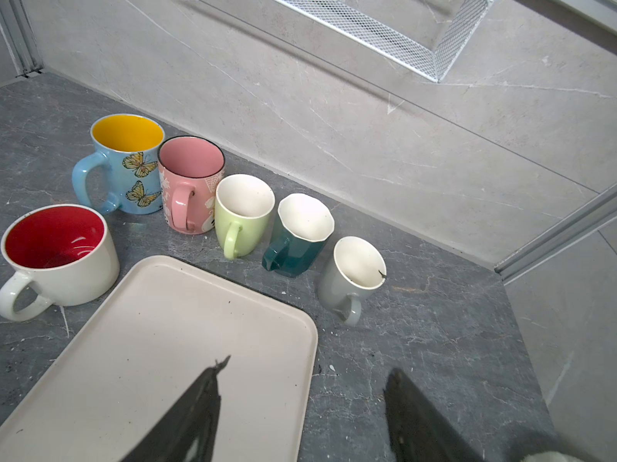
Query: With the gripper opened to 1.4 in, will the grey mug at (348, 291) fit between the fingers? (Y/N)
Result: N
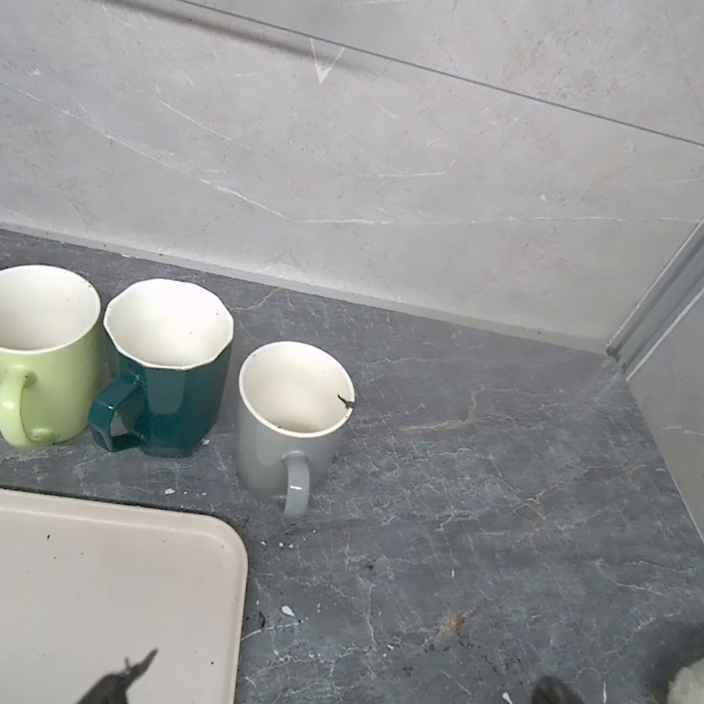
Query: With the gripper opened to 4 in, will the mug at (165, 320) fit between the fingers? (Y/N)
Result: Y
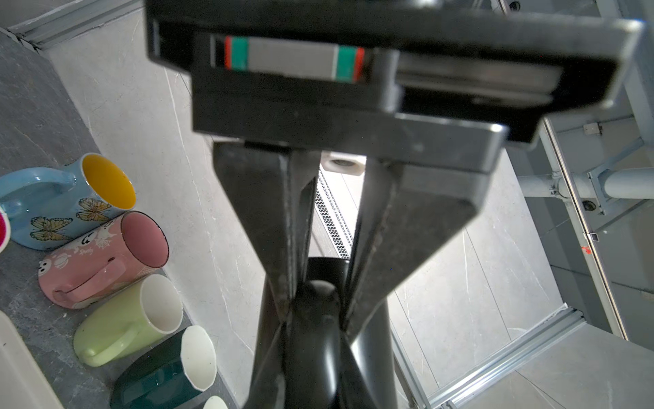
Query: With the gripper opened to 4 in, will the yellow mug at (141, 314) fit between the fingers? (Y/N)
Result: Y
